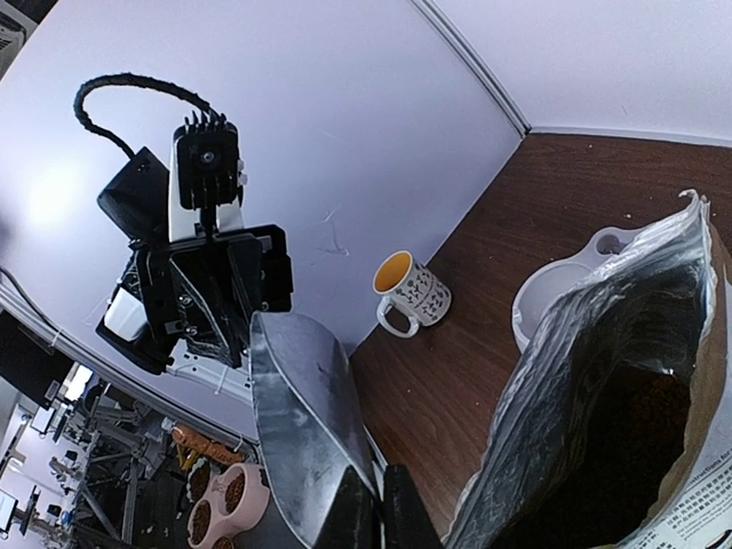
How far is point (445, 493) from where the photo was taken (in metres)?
0.457

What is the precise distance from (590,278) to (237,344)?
163mm

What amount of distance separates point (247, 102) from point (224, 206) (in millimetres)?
516

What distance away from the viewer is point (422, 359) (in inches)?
25.58

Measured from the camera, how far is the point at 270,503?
2.226ft

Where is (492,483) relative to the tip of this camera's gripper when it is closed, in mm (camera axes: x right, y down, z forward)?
(49, 34, 49)

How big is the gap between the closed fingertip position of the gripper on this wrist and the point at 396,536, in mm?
33

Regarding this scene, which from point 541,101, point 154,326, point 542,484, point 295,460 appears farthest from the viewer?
point 541,101

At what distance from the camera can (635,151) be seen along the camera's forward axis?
1.786 feet

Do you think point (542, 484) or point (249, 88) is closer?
point (542, 484)

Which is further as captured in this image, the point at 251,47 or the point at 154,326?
the point at 251,47

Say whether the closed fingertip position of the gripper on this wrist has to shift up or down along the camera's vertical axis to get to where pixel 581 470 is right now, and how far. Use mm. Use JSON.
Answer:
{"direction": "down", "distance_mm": 113}

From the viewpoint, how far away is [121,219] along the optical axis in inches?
10.25

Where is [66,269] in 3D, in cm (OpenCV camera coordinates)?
(-58.8, -0.5, 58.9)

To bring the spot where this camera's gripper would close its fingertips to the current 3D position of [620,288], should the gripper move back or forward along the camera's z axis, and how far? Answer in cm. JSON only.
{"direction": "forward", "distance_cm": 6.7}

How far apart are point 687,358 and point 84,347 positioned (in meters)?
0.920

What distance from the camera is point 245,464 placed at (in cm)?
74.4

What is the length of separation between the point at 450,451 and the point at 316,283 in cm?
43.7

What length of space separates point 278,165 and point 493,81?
0.518 meters

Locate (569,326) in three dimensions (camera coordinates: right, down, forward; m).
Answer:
(0.084, 0.023, 0.149)

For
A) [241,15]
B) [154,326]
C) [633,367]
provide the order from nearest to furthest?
[154,326] < [633,367] < [241,15]

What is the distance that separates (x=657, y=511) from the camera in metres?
0.082

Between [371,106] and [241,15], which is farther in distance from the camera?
[371,106]

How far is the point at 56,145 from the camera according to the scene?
521mm

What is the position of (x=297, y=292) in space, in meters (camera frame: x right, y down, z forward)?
(-0.151, 0.041, 0.785)

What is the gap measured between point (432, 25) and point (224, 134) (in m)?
0.738

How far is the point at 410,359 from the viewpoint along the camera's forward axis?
675 mm
